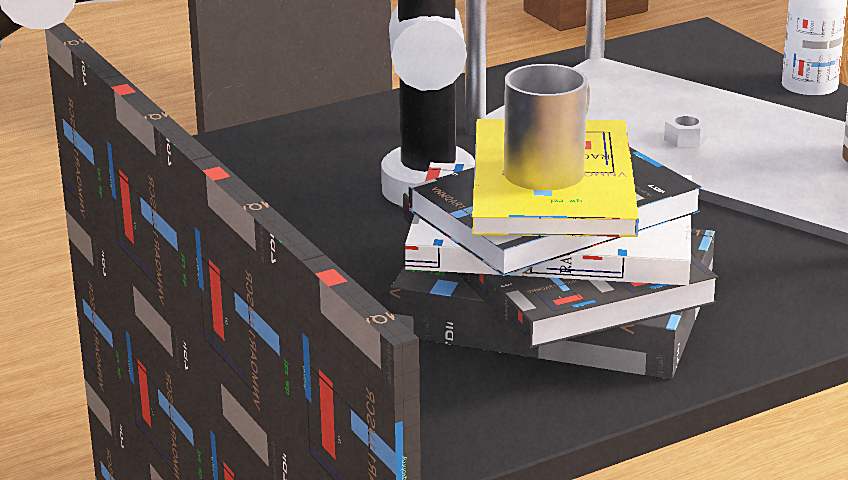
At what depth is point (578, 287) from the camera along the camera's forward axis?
146.3 centimetres

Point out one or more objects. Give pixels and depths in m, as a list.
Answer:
- book (561, 208): 1.449 m

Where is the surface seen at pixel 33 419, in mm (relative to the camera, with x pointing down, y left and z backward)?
(250, 545, -2545)

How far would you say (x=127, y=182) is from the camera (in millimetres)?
1676

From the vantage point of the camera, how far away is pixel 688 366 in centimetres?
149.2

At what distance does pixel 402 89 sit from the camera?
67.71 inches

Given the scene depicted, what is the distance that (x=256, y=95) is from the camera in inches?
128.48

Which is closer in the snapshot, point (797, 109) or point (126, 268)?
point (126, 268)

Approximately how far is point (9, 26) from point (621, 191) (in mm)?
586

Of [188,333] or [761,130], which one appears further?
[761,130]

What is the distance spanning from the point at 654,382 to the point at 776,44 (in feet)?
7.934

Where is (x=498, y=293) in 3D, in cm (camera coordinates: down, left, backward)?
(4.3, -6.0, -146.4)

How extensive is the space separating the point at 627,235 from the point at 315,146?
1.729 feet

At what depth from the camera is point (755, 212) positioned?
5.675 ft

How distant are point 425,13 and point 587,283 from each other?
34.0 centimetres

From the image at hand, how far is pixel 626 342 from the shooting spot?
1.471 m

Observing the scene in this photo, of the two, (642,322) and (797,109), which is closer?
(642,322)

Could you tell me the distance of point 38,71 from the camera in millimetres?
3678
